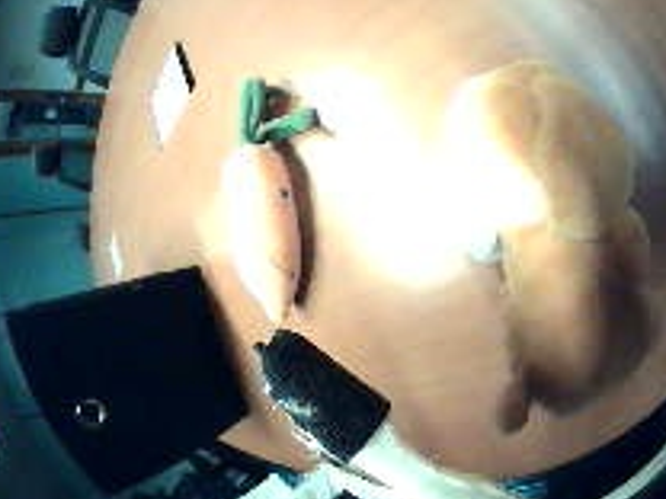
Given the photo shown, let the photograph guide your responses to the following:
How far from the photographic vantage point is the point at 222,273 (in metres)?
0.309

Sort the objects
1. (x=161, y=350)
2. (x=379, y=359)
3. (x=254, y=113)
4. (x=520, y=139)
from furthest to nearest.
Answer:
(x=161, y=350) → (x=379, y=359) → (x=254, y=113) → (x=520, y=139)

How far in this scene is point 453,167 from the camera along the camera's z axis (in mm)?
147

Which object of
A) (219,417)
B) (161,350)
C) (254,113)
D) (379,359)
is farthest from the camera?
(219,417)

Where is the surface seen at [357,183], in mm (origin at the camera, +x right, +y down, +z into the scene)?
(19, -51, 185)

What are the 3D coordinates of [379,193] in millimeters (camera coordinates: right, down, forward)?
(36, -41, 177)

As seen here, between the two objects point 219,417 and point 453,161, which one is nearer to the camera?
point 453,161

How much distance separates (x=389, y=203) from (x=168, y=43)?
1.818ft

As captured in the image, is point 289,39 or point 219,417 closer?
point 289,39

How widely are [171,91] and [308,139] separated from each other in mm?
342

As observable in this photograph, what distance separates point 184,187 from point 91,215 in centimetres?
176.0

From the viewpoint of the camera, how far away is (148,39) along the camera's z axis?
365 mm

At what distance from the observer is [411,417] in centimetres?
20.5

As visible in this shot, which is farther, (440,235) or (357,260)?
(357,260)

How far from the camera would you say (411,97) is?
0.147m

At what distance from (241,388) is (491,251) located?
403mm

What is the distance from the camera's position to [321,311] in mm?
231

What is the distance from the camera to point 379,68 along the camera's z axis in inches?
5.96

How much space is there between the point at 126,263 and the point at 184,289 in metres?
0.583

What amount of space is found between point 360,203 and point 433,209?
0.185 feet

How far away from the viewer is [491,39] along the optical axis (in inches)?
4.19

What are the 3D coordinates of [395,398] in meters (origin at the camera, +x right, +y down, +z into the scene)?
(0.060, 0.142, 0.210)

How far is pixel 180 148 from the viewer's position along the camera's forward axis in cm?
31.7
